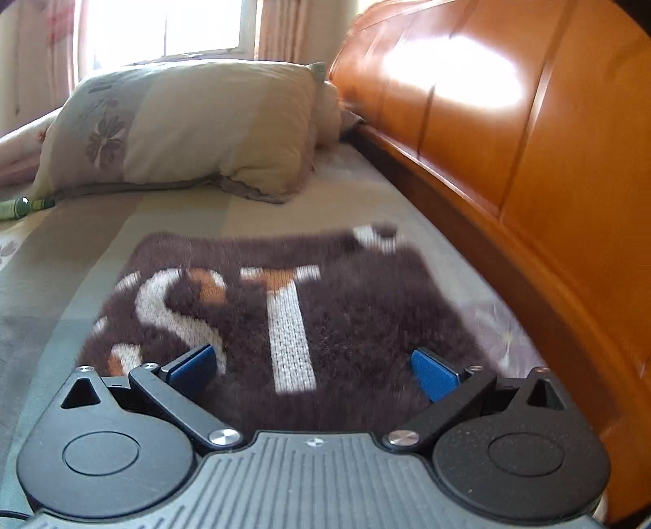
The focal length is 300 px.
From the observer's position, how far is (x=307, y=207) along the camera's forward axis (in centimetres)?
46.5

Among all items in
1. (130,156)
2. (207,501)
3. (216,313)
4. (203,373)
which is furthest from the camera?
(130,156)

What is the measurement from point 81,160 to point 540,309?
813 millimetres

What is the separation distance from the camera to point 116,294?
6.91 inches

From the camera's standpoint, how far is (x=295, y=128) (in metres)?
0.52

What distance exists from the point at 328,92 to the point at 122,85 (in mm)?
511

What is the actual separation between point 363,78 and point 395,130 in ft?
1.32

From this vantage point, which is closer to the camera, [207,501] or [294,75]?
[207,501]

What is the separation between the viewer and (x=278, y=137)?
1.607ft

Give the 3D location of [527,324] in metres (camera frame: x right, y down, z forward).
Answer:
(0.221, 0.046, 0.259)

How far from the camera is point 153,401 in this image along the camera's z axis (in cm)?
7.2

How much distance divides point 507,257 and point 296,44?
2.35 meters

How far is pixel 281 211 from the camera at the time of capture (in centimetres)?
45.1

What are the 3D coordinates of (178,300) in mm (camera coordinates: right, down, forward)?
(-83, 12, 170)

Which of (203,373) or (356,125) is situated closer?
(203,373)

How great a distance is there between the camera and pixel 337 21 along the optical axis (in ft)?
5.69

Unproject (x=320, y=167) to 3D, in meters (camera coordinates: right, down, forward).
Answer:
(0.011, -0.250, 0.639)

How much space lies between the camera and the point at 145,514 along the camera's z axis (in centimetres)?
3.4

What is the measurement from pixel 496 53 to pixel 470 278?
33.6cm

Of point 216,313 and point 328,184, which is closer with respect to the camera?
point 216,313

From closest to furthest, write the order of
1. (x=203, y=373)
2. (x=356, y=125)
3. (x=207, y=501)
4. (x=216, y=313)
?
(x=207, y=501), (x=203, y=373), (x=216, y=313), (x=356, y=125)

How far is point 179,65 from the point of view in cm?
49.5

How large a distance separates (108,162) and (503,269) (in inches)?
27.37
